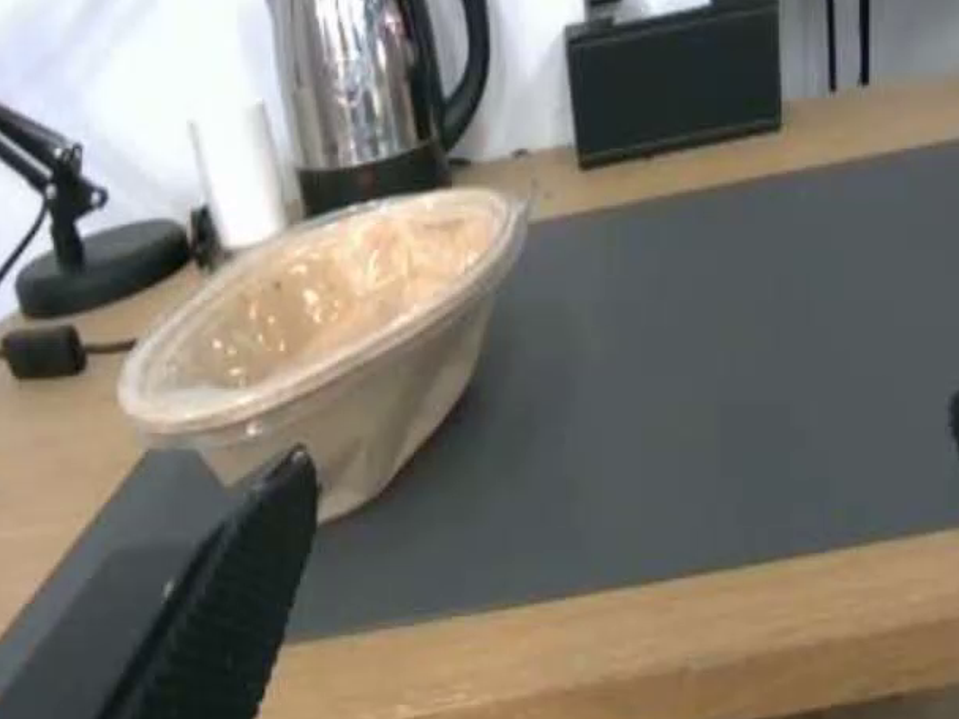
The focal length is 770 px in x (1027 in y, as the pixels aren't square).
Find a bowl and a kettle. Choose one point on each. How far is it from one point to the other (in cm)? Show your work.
Bowl: at (330, 365), depth ≈ 26.5 cm
Kettle: at (373, 124), depth ≈ 71.1 cm
Difference across the image ≈ 19.6 cm
Depth difference = 71.1 − 26.5 = 44.6 cm
Total distance = √(difference across the image² + depth difference²) = √(19.6² + 44.6²) = 48.7 cm
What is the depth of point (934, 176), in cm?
54.6
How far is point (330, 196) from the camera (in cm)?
72.6
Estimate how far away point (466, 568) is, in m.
0.280
